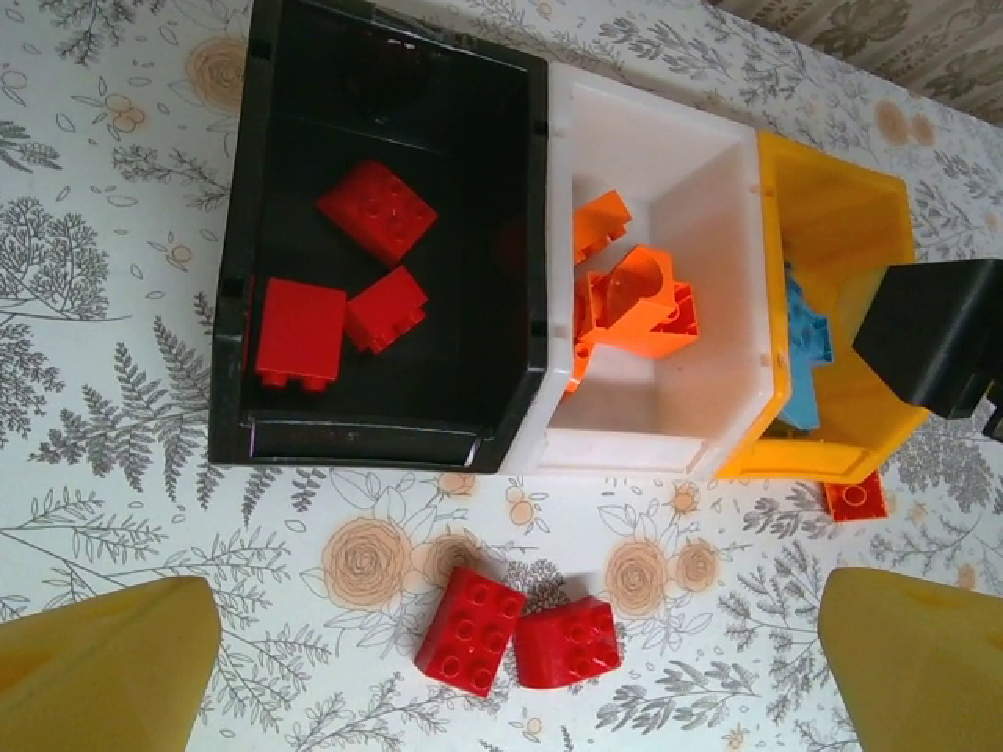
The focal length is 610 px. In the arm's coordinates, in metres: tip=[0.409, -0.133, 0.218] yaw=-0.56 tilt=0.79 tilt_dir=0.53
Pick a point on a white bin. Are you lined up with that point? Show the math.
White bin: at (627, 455)
Spot straight below the gripper: (327, 546)
Gap right in the image ≈ 0.131 m
Gap up in the image ≈ 0.041 m
Image right, in the arm's axes = (cos(yaw), sin(yaw)) = (cos(-0.56), sin(-0.56)) = (0.847, -0.531)
Image up, in the arm's axes = (-sin(yaw), cos(yaw)) = (0.531, 0.847)
Move = gap right × image right + gap up × image up = 0.131 × (0.847, -0.531) + 0.041 × (0.531, 0.847) = (0.133, -0.035) m
Target = tip + move = (0.409, -0.133) + (0.133, -0.035) = (0.542, -0.168) m
Distance to move = √(0.133² + (-0.035)²) = 0.138 m
Lined up (within 0.02 m)? 0.138 ≥ 0.02, so no
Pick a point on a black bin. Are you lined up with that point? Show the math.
Black bin: at (235, 312)
Spot straight below the gripper: (327, 546)
Gap right in the image ≈ -0.044 m
Gap up in the image ≈ 0.078 m
Image right, in the arm's axes = (cos(yaw), sin(yaw)) = (cos(-0.56), sin(-0.56)) = (0.847, -0.531)
Image up, in the arm's axes = (-sin(yaw), cos(yaw)) = (0.531, 0.847)
Move = gap right × image right + gap up × image up = -0.044 × (0.847, -0.531) + 0.078 × (0.531, 0.847) = (0.004, 0.089) m
Target = tip + move = (0.409, -0.133) + (0.004, 0.089) = (0.413, -0.044) m
Distance to move = √(0.004² + 0.089²) = 0.089 m
Lined up (within 0.02 m)? 0.089 ≥ 0.02, so no
